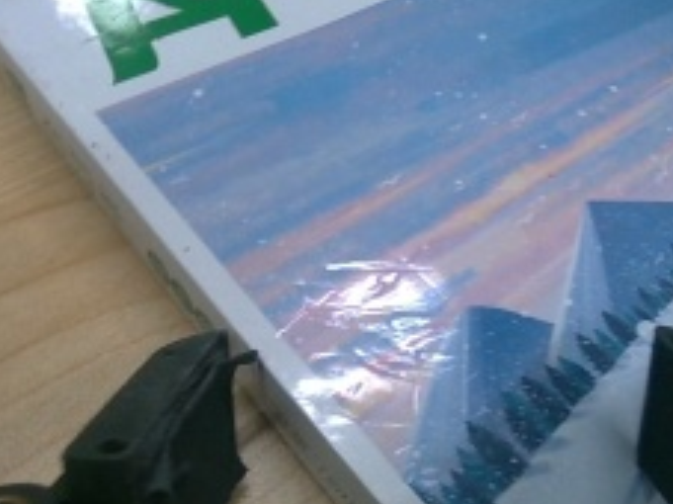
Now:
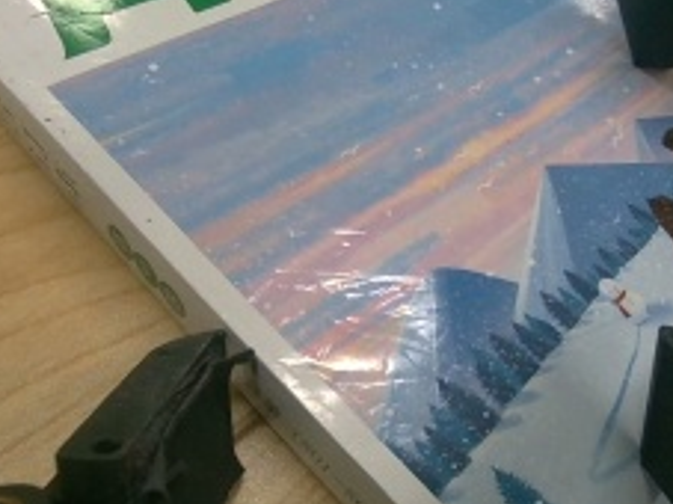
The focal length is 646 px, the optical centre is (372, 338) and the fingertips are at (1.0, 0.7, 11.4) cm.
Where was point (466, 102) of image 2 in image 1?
[509, 133]
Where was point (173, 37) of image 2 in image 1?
[219, 62]
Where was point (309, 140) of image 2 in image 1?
[349, 170]
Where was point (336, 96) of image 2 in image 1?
[378, 124]
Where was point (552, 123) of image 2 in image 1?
[596, 158]
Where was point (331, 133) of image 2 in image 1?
[371, 162]
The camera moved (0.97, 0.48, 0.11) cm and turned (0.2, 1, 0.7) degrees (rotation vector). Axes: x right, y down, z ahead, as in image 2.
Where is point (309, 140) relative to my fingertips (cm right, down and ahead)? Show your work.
Match in image 1: (349, 170)
Lens distortion: small
Corrected for the turn = (349, 170) rotated by (-0.2, -1, -0.7) degrees = (336, 173)
Disparity in y = 173 - 140 = 33 px
Pixels from centre = 173 - 338 = -165 px
Depth = (focal length × move down - pixels from centre × move ahead) / disparity = (646 × 0.48 - (-165) × 0.11) / 33 = (310.08 - (-18.15)) / 33 = 328.23 / 33 = 9.9 cm
Right of the camera = (x - centre x) × depth / focal length = (309 - 372) × 9.9 / 646 = -1.0 cm
Down from the camera = (y - centre y) × depth / focal length = (140 - 338) × 9.9 / 646 = -3.0 cm
From the fingertips = (right, down, depth) - fingertips = (-1.0, -3.0, 9.9) - (1.0, 0.7, 11.4) = (-2.0, -3.7, -1.5) cm
Would closing now pinch that exact spot? no
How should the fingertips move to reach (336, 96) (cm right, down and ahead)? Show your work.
Match in image 1: (378, 124)
Lens distortion: small
Corrected for the turn = (378, 124) rotated by (-0.2, -1, -0.7) degrees = (364, 127)
Disparity in y = 127 - 96 = 31 px
Pixels from centre = 127 - 338 = -211 px
Depth = (focal length × move down - pixels from centre × move ahead) / disparity = (646 × 0.48 - (-211) × 0.11) / 31 = (310.08 - (-23.21)) / 31 = 333.29 / 31 = 10.8 cm
Right of the camera = (x - centre x) × depth / focal length = (336 - 372) × 10.8 / 646 = -0.6 cm
Down from the camera = (y - centre y) × depth / focal length = (96 - 338) × 10.8 / 646 = -4.0 cm
From the fingertips = (right, down, depth) - fingertips = (-0.6, -4.0, 10.8) - (1.0, 0.7, 11.4) = (-1.6, -4.7, -0.6) cm
Would closing now pinch that exact spot? no
